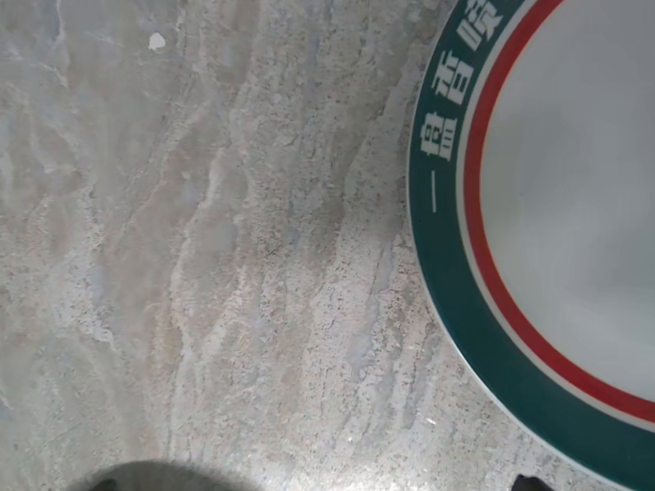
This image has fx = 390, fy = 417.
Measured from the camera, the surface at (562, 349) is 6.1 inches away.
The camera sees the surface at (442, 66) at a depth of 5.7 inches.
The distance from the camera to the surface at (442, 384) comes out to 6.6 inches.
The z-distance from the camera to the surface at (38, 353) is 8.2 inches.
